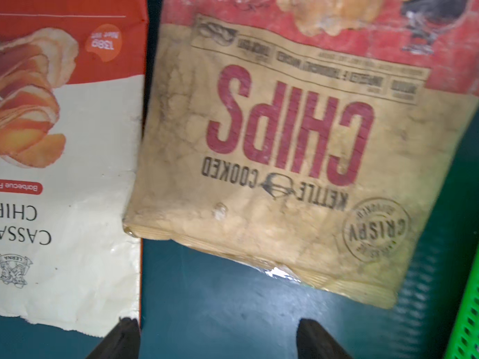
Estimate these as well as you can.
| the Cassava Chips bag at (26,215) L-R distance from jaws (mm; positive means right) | -148 |
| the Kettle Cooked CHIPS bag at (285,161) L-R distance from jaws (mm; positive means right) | +46 |
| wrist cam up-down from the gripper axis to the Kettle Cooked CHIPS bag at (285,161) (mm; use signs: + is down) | -39 |
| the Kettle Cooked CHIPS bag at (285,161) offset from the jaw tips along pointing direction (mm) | 92 |
